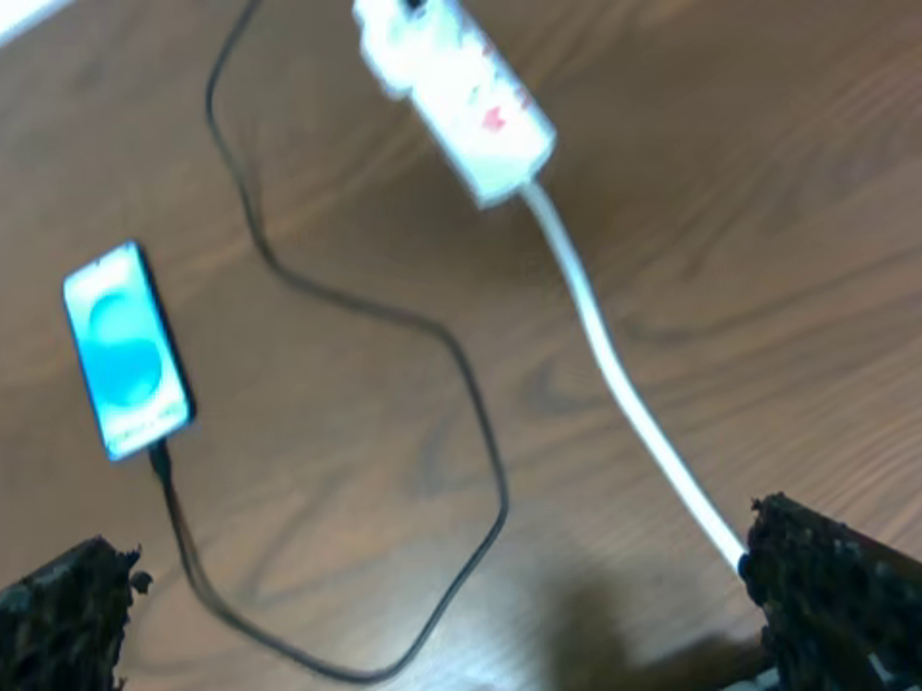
how far forward along the gripper's pointing direction is the phone relative to the finger tips
358 millimeters
What left-right shift would put the TCP in line with the phone?
Left 222 millimeters
